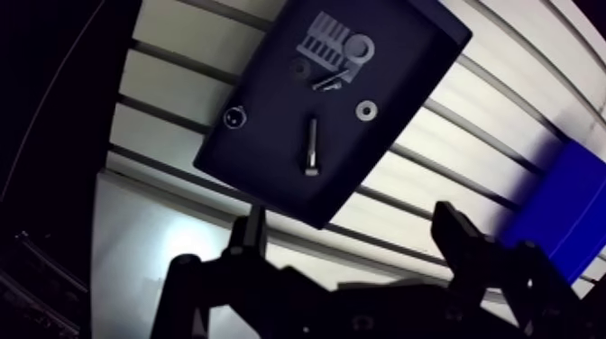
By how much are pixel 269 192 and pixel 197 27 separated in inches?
5.95

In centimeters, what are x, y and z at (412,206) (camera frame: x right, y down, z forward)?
(12.5, 3.4, 33.7)

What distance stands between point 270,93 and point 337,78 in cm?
5.3

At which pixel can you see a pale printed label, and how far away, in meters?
(326,38), 0.246 meters

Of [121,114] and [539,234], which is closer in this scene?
[121,114]

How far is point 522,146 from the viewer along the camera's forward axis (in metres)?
0.30

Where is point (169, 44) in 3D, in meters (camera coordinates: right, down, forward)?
(-0.095, -0.102, 0.250)

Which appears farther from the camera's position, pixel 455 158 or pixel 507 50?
pixel 455 158

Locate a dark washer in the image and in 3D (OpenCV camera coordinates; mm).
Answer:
(298,67), at (7, -81, 255)

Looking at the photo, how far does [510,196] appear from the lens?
0.33m

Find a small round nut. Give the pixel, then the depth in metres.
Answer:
(235, 115), 0.269 metres

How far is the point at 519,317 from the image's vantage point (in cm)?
10.6

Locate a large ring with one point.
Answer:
(361, 46)

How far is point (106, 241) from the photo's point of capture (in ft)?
1.08

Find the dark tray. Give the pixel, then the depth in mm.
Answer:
(261, 158), 293 mm

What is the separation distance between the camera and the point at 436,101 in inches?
10.93

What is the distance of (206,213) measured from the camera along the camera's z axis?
32.0 centimetres

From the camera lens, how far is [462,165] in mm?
309

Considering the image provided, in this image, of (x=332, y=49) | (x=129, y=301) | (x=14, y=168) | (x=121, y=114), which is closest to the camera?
(x=332, y=49)

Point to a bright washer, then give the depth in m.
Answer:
(365,109), 0.275 m

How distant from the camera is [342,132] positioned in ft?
0.93

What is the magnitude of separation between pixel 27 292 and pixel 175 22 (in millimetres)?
1856

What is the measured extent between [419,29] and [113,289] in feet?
1.40
